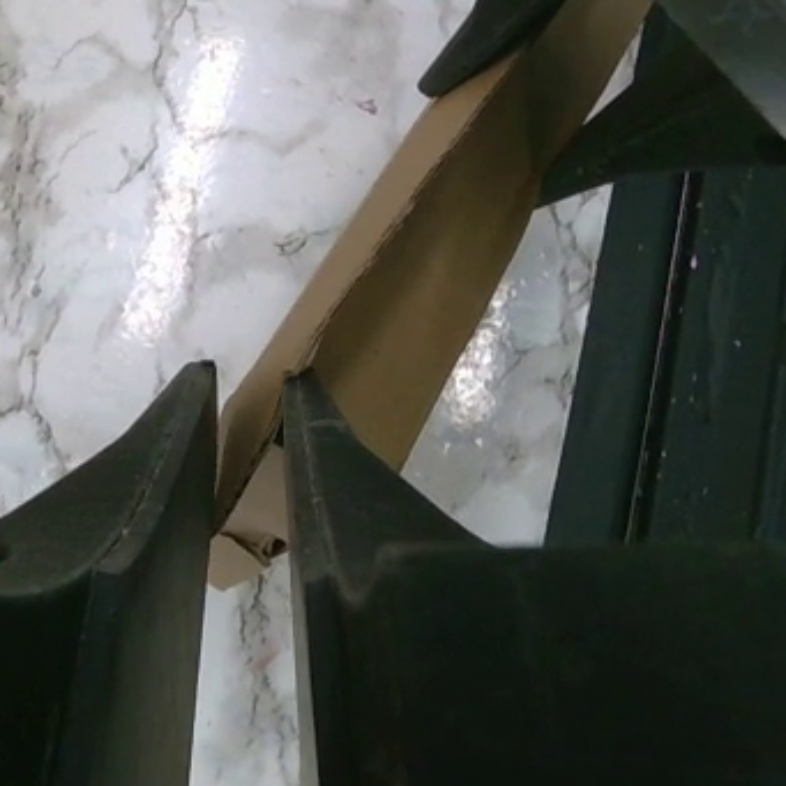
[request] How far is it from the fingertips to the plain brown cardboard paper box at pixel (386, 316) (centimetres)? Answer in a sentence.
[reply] I estimate 3.5 cm.
